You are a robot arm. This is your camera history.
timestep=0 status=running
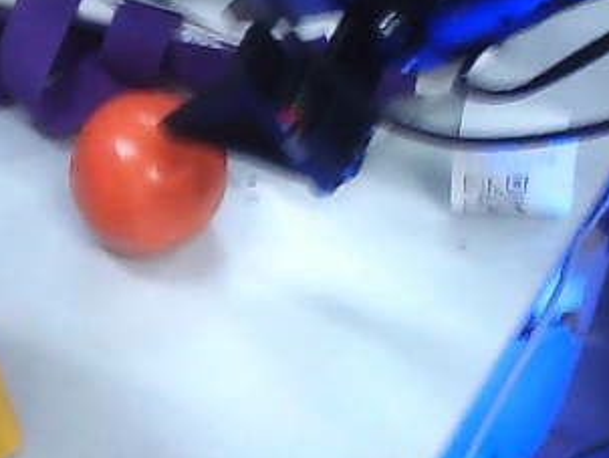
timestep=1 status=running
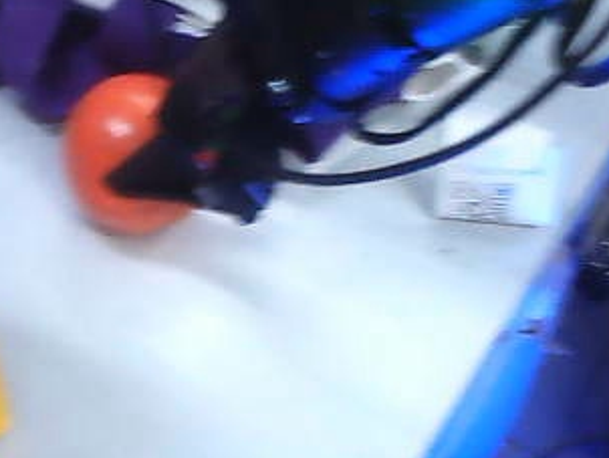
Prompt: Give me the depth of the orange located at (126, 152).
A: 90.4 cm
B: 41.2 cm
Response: B

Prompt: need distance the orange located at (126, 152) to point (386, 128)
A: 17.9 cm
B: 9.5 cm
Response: A

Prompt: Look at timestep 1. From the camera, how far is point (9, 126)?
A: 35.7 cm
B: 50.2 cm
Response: B

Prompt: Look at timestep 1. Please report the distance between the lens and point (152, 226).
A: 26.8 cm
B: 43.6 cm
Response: B

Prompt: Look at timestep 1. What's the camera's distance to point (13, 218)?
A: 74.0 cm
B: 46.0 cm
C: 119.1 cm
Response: B

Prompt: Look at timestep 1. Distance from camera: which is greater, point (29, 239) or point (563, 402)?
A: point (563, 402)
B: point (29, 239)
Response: A

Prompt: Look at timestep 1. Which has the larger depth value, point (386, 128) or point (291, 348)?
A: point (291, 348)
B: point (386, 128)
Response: B

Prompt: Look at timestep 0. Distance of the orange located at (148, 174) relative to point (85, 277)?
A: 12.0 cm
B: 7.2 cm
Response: B

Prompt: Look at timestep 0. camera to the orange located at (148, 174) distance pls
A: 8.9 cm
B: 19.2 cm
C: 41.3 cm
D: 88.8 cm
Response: C

